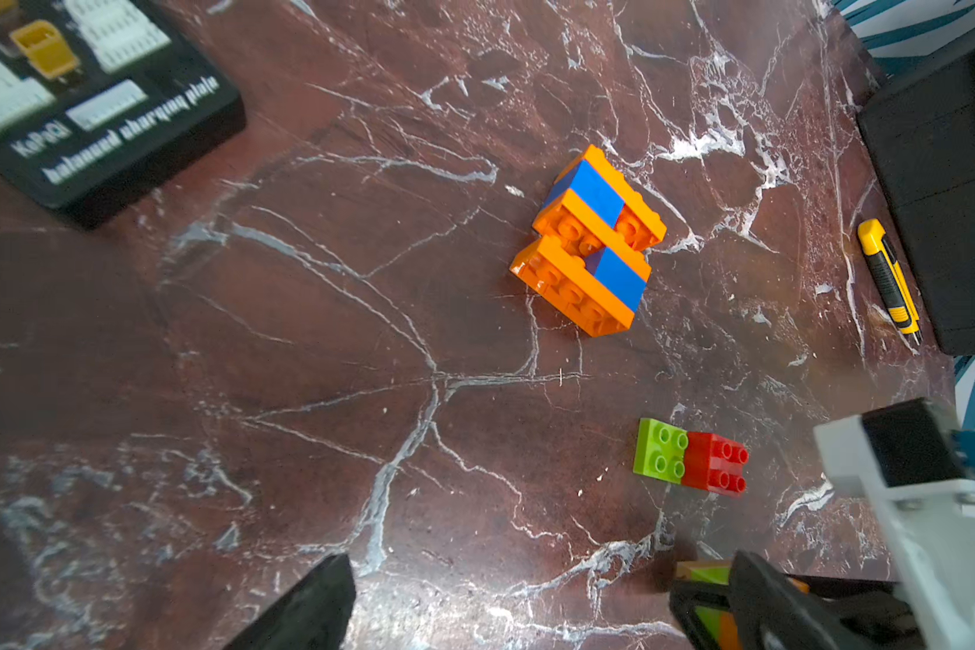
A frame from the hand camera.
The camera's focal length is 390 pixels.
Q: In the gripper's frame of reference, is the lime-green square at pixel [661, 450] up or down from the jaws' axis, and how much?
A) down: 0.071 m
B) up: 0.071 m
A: A
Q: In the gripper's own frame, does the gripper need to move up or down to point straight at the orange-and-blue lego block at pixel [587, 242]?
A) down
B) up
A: B
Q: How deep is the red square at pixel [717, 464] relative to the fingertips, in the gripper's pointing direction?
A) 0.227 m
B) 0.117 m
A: B
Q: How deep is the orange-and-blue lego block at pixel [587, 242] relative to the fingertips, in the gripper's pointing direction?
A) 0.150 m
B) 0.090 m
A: A
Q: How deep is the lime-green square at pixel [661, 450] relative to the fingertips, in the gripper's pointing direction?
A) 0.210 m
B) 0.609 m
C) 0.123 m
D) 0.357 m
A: C
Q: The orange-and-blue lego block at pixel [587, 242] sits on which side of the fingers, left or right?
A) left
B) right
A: B
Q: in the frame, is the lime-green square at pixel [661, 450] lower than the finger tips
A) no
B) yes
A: A
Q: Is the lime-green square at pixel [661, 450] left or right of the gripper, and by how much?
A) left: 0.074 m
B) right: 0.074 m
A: B
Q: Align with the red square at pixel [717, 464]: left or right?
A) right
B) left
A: A
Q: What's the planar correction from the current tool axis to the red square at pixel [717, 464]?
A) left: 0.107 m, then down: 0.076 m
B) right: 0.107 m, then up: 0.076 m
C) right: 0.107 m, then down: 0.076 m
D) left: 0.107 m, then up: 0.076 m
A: C
